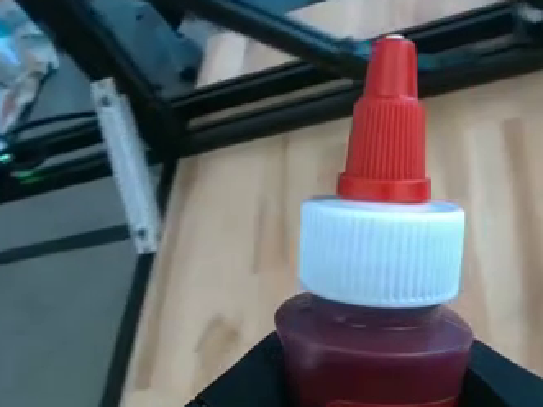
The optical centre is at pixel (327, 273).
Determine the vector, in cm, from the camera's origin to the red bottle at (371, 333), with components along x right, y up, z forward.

(0.7, -1.0, 8.4)

